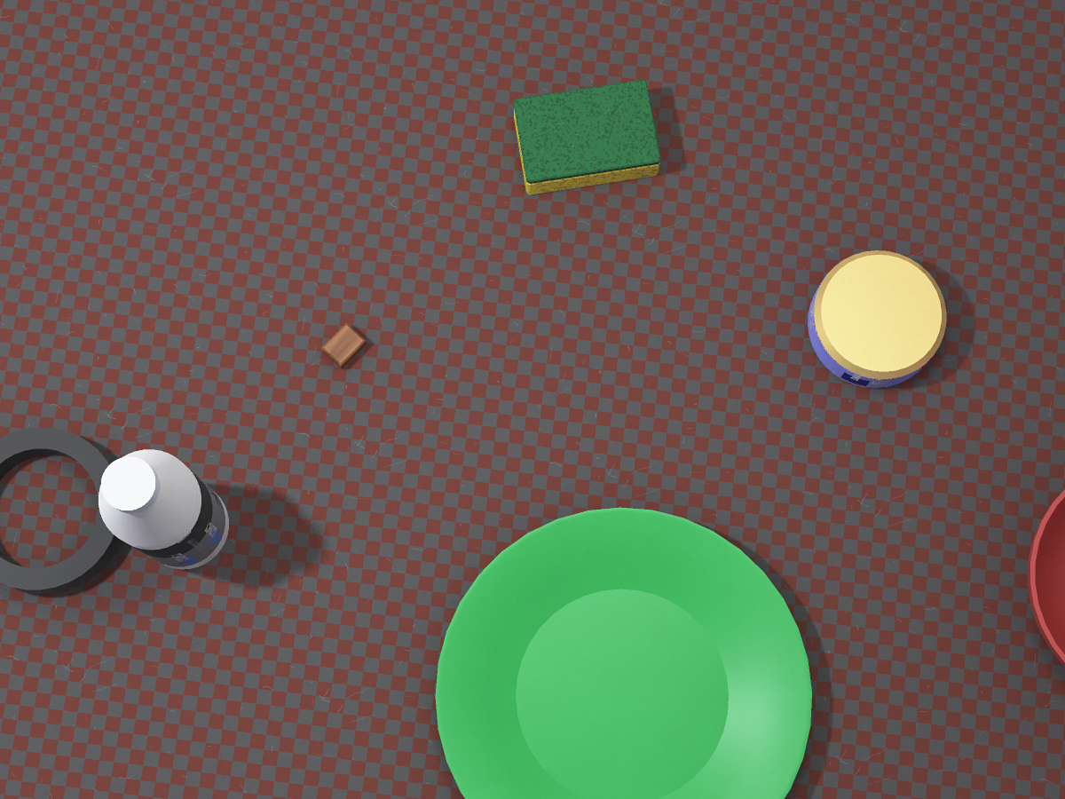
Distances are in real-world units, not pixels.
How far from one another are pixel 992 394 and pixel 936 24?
0.258 m

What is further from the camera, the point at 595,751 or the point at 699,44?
the point at 699,44

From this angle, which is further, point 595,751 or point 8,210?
point 8,210

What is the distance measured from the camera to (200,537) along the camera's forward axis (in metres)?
1.112

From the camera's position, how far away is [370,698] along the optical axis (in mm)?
1164

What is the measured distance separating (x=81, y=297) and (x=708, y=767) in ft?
1.664

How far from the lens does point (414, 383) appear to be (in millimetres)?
1204

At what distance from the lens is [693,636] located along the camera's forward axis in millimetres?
1168

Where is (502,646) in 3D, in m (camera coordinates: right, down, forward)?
(-0.019, 0.155, 1.161)

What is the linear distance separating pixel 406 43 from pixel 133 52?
184 millimetres

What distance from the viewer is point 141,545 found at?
3.483 ft

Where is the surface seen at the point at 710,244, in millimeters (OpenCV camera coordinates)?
(118, -103, 1224)

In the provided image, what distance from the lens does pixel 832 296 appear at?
1181mm

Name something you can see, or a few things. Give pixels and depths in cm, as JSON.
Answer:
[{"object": "block", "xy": [344, 345], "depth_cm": 119.7}]

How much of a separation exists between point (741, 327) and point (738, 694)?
0.239m

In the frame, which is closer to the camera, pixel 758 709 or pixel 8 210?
pixel 758 709

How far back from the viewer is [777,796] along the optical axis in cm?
113.1

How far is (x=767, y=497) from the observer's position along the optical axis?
119.0 centimetres
